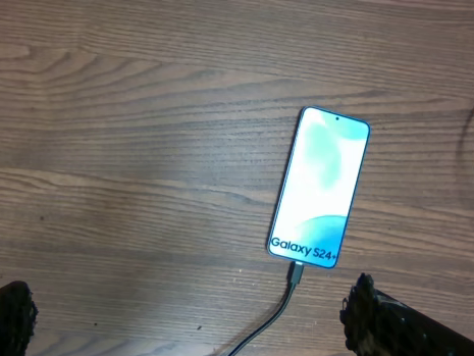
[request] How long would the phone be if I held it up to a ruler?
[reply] around 15.6 cm
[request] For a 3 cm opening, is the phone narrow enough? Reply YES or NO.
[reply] NO
